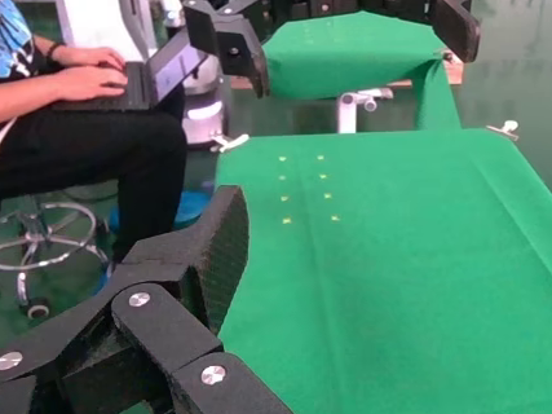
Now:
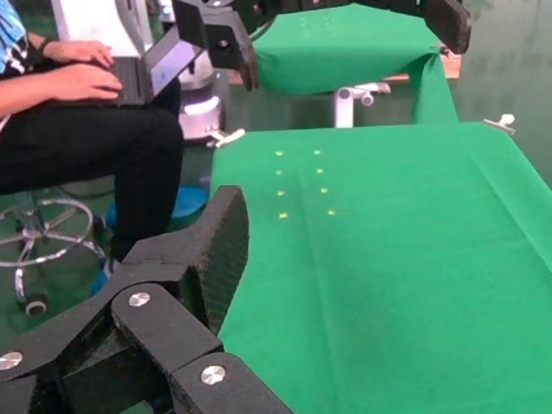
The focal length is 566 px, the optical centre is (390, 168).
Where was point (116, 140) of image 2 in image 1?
[120, 144]
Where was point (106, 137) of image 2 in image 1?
[110, 141]
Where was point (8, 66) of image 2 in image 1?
[13, 70]
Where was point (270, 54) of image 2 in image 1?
[274, 60]
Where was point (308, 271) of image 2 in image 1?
[311, 276]
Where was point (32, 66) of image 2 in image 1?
[38, 70]
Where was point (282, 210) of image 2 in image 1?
[285, 215]
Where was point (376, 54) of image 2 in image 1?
[380, 60]
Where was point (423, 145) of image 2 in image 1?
[426, 151]
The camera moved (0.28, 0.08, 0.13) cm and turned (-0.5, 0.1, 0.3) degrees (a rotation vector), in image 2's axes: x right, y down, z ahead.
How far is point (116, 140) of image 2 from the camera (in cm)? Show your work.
Match in image 1: (120, 144)
Lens distortion: small
Without the rotation = (120, 144) rotated by (0.5, -0.1, -0.3) degrees = (119, 140)
Parallax in x = 119 − 116 = 3 px, too small to triangulate
Estimated depth ≈ 99.9 cm
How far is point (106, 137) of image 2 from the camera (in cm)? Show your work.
Match in image 1: (110, 141)
Lens distortion: small
Without the rotation = (110, 141) rotated by (0.5, -0.1, -0.3) degrees = (108, 137)
Parallax in x = 108 − 106 = 2 px, too small to triangulate
Estimated depth ≈ 99.1 cm
